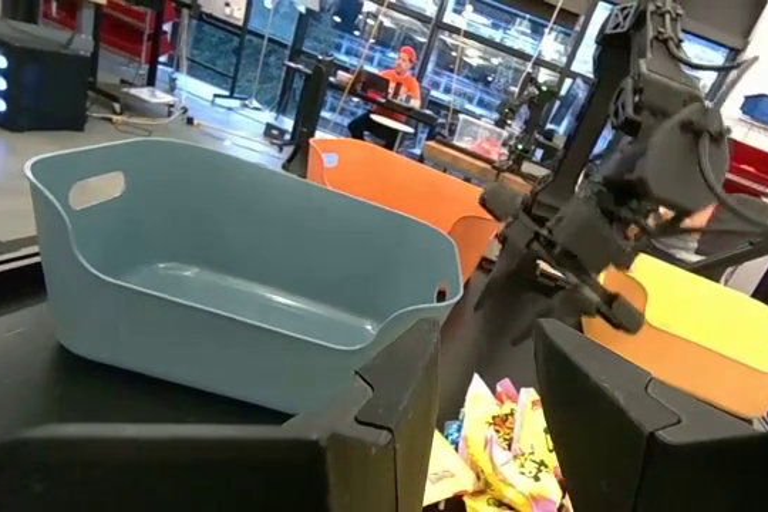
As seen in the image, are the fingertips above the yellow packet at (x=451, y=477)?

yes

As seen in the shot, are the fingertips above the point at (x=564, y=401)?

yes

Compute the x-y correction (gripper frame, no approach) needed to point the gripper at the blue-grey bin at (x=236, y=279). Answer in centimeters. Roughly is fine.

21 to the left, then 11 down

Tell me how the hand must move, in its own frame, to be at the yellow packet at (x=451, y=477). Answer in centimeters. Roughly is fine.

1 to the left, then 18 down, then 14 forward

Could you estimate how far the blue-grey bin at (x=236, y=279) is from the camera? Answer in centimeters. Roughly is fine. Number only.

43

